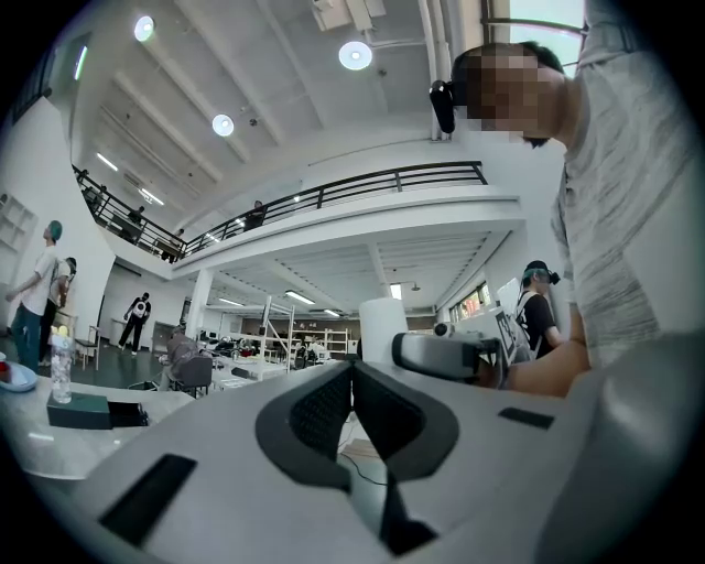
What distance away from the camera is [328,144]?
3264 millimetres

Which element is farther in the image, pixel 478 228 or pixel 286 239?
pixel 286 239

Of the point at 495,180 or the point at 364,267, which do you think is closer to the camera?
the point at 495,180

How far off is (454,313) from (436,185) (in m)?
4.496

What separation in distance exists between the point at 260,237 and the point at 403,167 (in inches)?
96.81

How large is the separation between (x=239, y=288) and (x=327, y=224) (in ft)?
12.443

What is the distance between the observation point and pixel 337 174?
292.1 cm

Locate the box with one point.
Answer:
(78, 412)

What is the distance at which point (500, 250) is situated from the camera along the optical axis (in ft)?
6.543

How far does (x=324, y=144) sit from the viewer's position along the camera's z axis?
10.844ft

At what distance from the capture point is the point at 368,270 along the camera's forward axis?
3411mm

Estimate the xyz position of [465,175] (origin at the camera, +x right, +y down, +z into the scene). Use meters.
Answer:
(1.729, -1.617, 2.014)

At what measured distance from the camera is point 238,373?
2821 millimetres

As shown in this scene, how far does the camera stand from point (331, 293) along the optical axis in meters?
4.863

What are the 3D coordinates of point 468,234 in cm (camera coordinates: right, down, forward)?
(173.3, -70.0, 214.8)

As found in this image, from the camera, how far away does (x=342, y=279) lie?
3.841m

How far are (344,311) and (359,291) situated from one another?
79.00 inches
